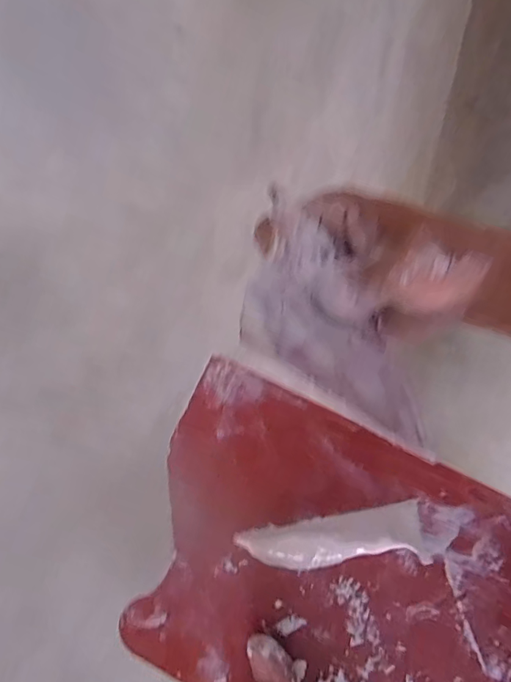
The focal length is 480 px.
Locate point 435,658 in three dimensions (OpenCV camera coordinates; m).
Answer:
(0.082, 0.145, 0.214)

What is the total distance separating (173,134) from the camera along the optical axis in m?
0.349

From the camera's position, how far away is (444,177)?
0.998 meters

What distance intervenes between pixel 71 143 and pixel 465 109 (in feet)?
2.789

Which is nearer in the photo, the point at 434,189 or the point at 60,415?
the point at 60,415

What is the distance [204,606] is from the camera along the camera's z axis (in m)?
0.220

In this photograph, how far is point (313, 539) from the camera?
22.2 cm

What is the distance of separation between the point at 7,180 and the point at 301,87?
32.8 cm

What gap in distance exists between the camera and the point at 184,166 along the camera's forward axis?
37.0cm

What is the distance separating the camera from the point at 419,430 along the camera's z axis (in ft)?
0.745

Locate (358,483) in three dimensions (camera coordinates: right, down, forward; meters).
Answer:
(0.048, 0.068, 0.228)

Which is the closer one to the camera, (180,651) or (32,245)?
(180,651)

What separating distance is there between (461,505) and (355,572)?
5.9cm

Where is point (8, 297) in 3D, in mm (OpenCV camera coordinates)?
(-142, -24, 275)

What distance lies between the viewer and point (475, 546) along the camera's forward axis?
223 millimetres

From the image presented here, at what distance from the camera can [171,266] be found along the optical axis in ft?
1.256

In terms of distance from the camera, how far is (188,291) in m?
0.416

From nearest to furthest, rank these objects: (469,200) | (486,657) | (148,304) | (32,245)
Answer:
(486,657) → (32,245) → (148,304) → (469,200)

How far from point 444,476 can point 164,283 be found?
0.825 ft

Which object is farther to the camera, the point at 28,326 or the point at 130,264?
the point at 130,264

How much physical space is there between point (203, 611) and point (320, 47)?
50.8 cm

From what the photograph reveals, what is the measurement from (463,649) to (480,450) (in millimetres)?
1037

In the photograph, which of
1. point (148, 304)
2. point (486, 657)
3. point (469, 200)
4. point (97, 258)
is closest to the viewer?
point (486, 657)
